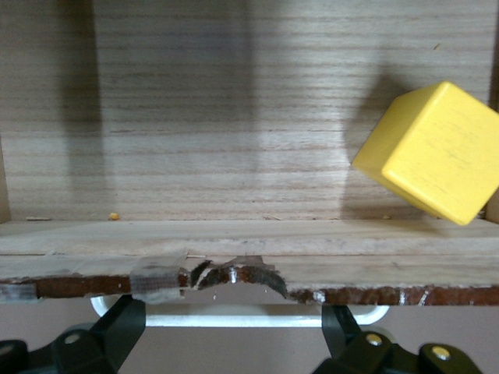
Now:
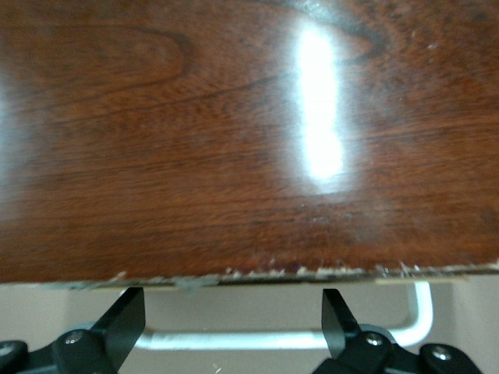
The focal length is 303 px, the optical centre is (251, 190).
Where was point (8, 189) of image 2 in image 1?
out of view
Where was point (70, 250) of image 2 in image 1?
out of view
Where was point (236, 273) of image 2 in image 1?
moved
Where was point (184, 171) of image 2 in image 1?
out of view
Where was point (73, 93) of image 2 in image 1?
out of view
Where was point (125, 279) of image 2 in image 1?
moved
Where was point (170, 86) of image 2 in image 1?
out of view
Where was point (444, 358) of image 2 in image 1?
on the gripper
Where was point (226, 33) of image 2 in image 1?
out of view
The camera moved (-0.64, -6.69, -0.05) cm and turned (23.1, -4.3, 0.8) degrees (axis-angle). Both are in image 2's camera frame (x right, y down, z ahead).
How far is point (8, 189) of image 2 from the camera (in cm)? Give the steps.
In image 1: out of view, so can't triangulate
Estimated depth: about 13.4 cm
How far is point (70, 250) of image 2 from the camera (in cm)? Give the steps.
In image 1: out of view, so can't triangulate
Estimated depth: about 12.3 cm
